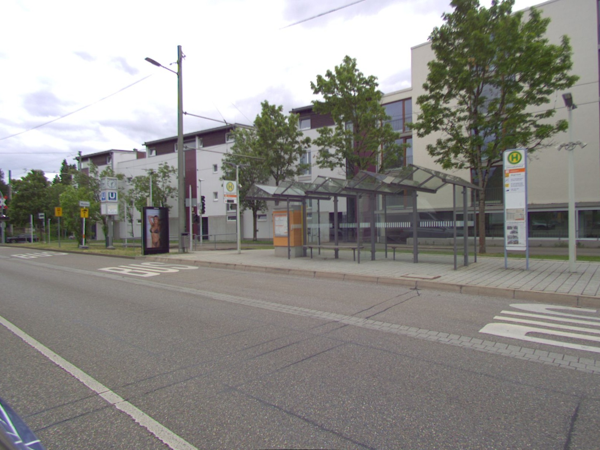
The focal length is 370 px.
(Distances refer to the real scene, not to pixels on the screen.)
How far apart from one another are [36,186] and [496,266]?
61.5 meters

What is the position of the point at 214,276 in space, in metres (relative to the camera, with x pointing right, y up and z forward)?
(-2.63, -1.55, 11.53)

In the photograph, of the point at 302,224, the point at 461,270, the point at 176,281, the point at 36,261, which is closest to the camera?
the point at 461,270

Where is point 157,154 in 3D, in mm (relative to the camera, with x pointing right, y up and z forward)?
(-16047, 7730, 41989)

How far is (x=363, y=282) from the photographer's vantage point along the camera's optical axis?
942 centimetres

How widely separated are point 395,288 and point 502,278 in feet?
8.12

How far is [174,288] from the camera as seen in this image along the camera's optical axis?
9852 mm

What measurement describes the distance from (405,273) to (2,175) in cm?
7652

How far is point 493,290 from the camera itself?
7.52 metres

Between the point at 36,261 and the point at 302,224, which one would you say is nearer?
the point at 302,224

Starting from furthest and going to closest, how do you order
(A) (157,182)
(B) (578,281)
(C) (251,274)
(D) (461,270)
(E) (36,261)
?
1. (A) (157,182)
2. (E) (36,261)
3. (C) (251,274)
4. (D) (461,270)
5. (B) (578,281)

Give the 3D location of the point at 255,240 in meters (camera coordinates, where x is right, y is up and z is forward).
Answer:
(-3.90, -1.28, 32.56)

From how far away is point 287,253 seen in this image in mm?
14596

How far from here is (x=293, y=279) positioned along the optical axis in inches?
409

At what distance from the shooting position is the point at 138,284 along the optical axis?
10776 millimetres

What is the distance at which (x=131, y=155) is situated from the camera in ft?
159

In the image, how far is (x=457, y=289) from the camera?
7.93 meters

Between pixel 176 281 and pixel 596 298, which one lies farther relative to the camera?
pixel 176 281

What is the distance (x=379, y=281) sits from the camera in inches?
362

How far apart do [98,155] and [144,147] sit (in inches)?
369

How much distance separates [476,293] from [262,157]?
21429 mm

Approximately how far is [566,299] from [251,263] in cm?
915
